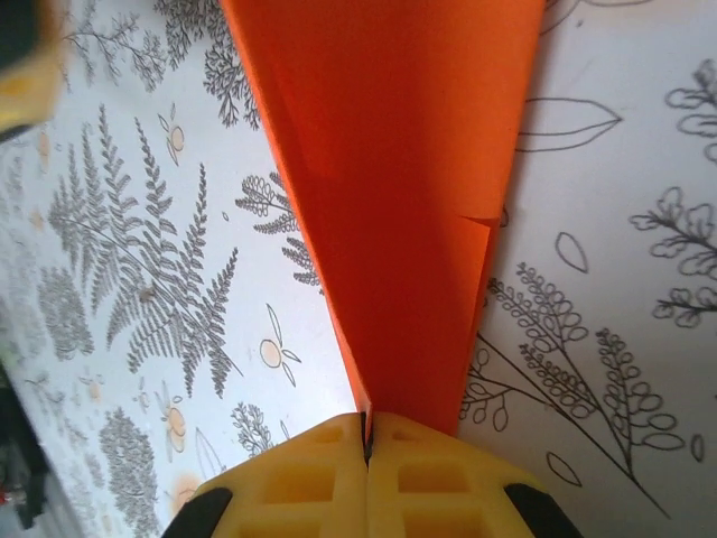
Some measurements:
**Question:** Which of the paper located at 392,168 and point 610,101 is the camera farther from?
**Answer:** the paper located at 392,168

